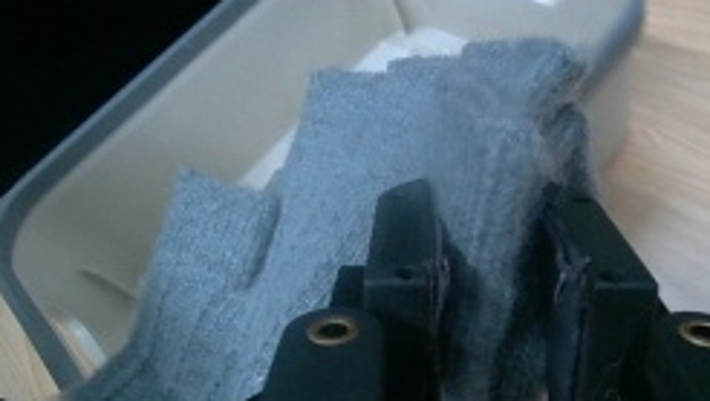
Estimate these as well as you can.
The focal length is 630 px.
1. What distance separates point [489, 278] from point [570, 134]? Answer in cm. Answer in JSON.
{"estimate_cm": 4.3}
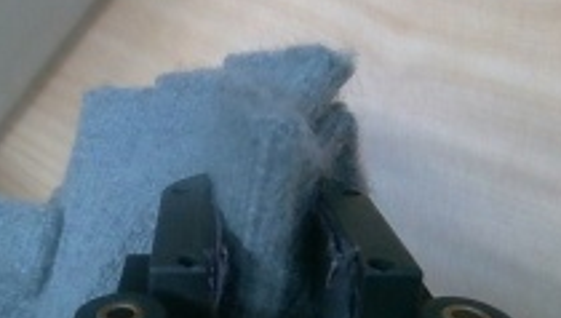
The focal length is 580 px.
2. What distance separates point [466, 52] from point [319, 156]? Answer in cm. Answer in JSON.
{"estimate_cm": 10.3}
